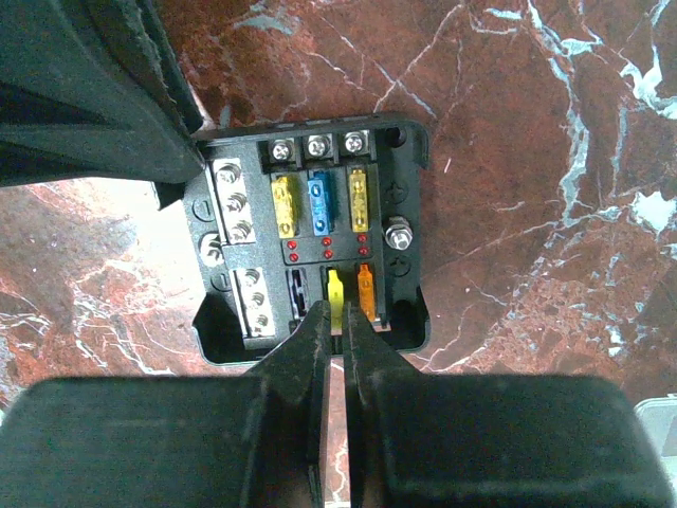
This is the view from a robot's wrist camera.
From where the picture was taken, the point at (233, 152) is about thirteen centimetres away.
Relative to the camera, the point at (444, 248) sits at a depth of seventeen centimetres.
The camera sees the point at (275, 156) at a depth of fourteen centimetres.
